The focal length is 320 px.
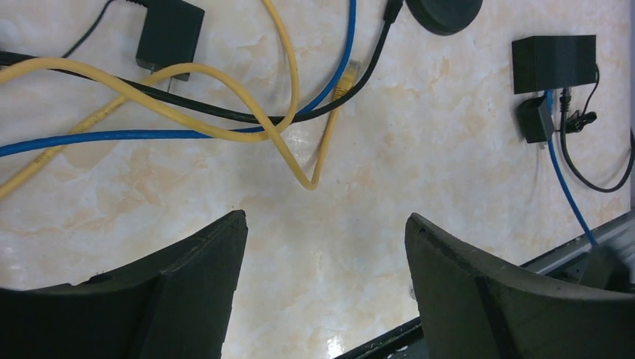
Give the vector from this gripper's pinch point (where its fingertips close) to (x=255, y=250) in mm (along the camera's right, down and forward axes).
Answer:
(-59, 42, 133)

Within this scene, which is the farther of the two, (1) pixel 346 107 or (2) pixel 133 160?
(1) pixel 346 107

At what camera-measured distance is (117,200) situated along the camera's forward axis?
23.4cm

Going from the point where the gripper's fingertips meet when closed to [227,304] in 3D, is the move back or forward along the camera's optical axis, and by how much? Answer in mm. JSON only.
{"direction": "back", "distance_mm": 25}

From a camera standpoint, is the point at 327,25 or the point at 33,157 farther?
the point at 327,25

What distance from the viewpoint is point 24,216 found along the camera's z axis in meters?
0.211

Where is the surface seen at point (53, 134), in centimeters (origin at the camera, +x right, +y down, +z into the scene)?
(-18.1, -3.0, 21.5)

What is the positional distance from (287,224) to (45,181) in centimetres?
17.8

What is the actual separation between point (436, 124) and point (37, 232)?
14.38 inches

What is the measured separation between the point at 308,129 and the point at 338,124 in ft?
0.104

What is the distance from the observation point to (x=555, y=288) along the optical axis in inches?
2.62

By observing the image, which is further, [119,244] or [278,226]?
[278,226]

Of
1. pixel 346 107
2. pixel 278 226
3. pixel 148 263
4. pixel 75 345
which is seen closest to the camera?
pixel 75 345

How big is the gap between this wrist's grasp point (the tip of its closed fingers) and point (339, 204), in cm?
16.8

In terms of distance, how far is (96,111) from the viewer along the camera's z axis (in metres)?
0.222

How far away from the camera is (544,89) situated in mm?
403

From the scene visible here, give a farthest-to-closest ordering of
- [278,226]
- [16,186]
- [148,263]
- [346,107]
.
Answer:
1. [346,107]
2. [278,226]
3. [16,186]
4. [148,263]

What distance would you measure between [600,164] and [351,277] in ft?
1.597

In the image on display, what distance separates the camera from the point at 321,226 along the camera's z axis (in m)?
0.309

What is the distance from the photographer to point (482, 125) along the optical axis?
0.396 meters

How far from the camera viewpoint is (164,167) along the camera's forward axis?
0.807 ft

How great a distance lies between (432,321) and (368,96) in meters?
0.249

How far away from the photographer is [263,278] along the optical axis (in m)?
0.288

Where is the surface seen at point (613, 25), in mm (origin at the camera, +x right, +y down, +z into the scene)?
(463, -246, 510)

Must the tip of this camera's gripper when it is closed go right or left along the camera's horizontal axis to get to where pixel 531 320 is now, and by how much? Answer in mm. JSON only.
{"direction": "right", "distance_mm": 36}

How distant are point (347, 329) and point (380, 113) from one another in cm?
22.4

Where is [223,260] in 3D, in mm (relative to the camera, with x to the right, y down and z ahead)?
(-37, 30, 119)
